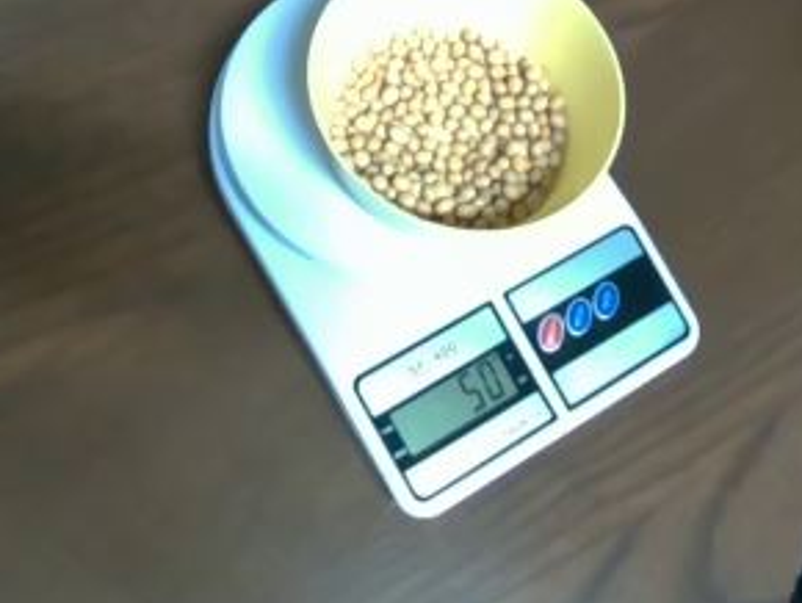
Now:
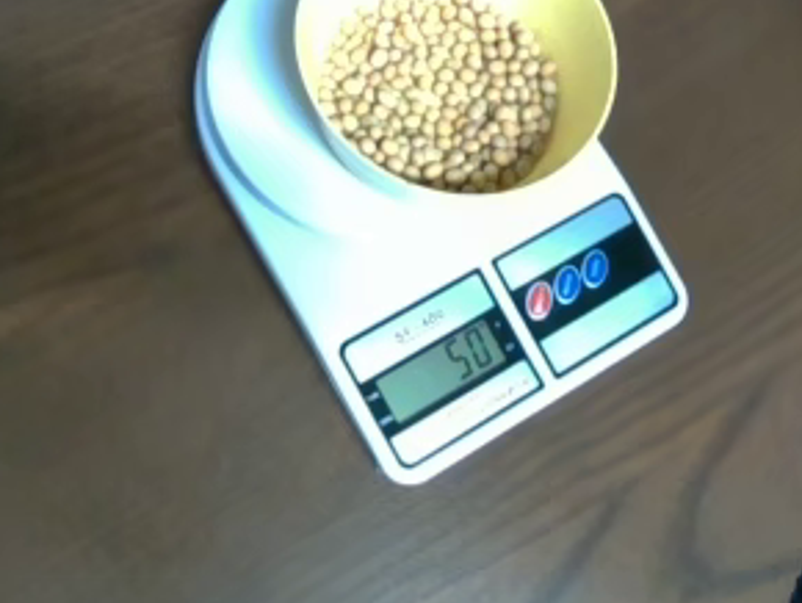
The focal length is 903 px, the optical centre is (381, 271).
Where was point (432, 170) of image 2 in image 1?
[443, 205]
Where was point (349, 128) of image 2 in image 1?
[361, 164]
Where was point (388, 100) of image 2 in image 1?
[399, 137]
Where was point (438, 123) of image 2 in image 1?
[449, 158]
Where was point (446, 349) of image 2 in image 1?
[459, 382]
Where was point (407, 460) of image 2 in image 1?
[422, 493]
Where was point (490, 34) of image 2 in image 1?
[500, 70]
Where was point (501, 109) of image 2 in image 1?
[511, 144]
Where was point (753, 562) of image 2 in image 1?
[768, 593]
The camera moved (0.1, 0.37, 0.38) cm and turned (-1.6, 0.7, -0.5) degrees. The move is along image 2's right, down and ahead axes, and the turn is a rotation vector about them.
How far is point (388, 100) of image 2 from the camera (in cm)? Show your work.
Same point in image 1: (399, 137)
Lens distortion: small
Corrected for the turn = (399, 137) rotated by (1.6, -0.7, 0.5) degrees = (389, 111)
Shift in y = 111 - 100 = 11 px
Pixels from centre = 111 - 271 = -160 px
Depth = (focal length * move down - pixels from centre * move ahead) / shift = (903 * 0.37 - (-160) * 0.38) / 11 = (334.11 - (-60.8)) / 11 = 394.91 / 11 = 35.9 cm
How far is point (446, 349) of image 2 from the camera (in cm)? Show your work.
Same point in image 1: (459, 382)
Lens distortion: small
Corrected for the turn = (459, 382) rotated by (1.6, -0.7, 0.5) degrees = (447, 357)
Shift in y = 357 - 349 = 8 px, too small to triangulate
Estimated depth ≈ 36.0 cm
